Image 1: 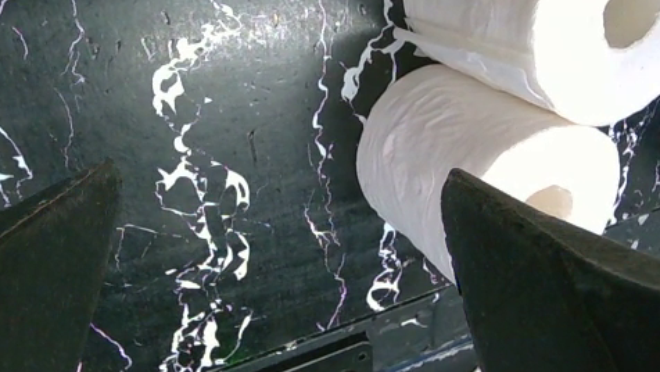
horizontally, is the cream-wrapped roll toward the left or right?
right

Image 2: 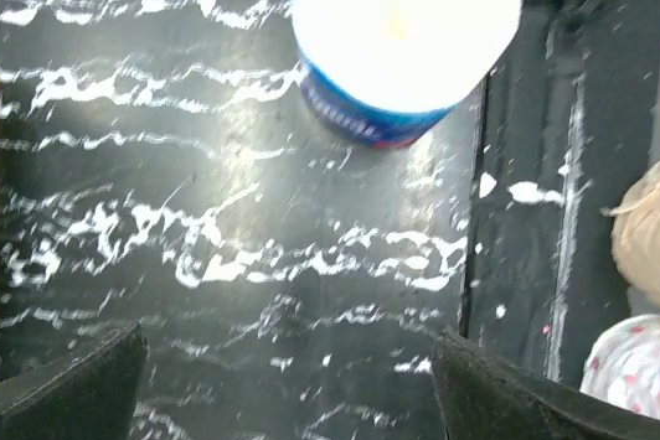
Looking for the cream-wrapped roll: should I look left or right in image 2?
right

